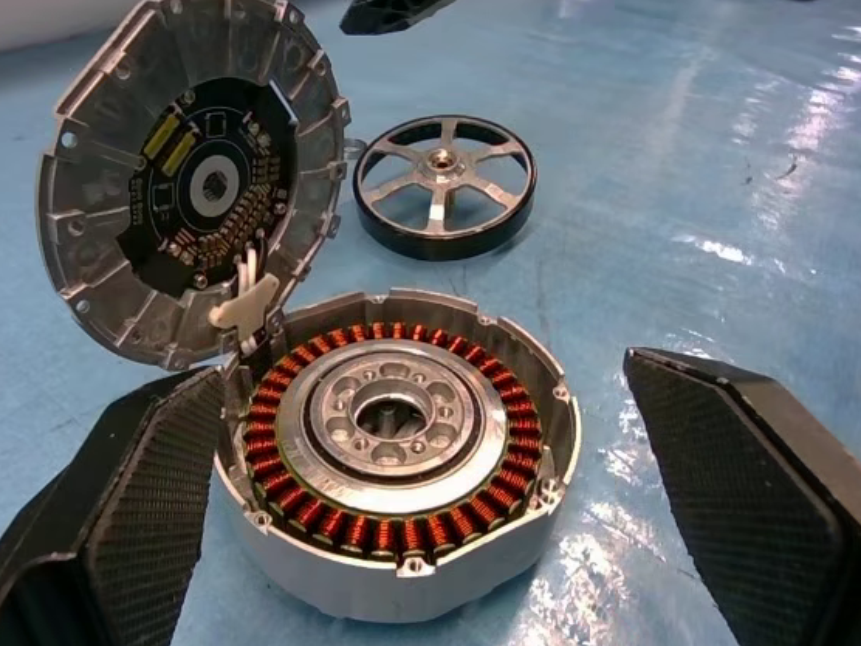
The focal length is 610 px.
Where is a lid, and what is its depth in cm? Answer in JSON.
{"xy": [197, 155], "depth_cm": 13.3}
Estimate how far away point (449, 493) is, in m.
0.132
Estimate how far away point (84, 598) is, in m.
0.062
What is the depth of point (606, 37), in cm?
51.3
